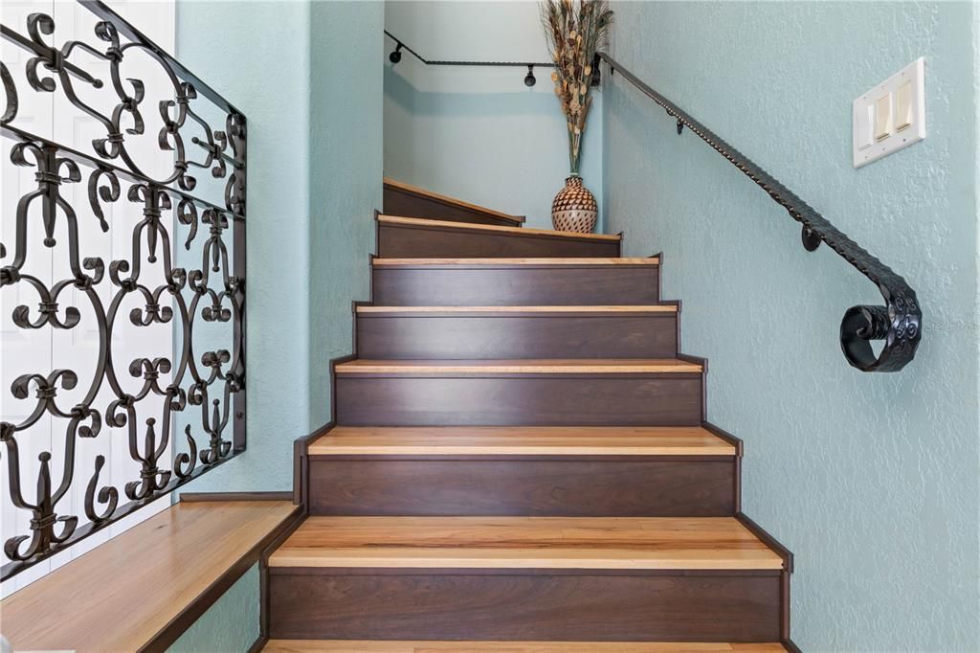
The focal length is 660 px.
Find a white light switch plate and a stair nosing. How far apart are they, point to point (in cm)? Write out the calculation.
White light switch plate: pixel (890, 121), depth ≈ 85.0 cm
Stair nosing: pixel (522, 646), depth ≈ 111.4 cm
Gap across the image ≈ 92.1 cm
Depth gap = 111.4 - 85.0 = 26.4 cm
Straight-line distance = √(gap across the image² + depth gap²) = √(92.1² + 26.4²) = 95.8 cm
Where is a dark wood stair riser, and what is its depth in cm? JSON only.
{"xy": [523, 607], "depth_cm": 112.4}
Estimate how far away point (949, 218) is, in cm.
76.9
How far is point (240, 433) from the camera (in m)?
1.285
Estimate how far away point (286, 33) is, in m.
1.316
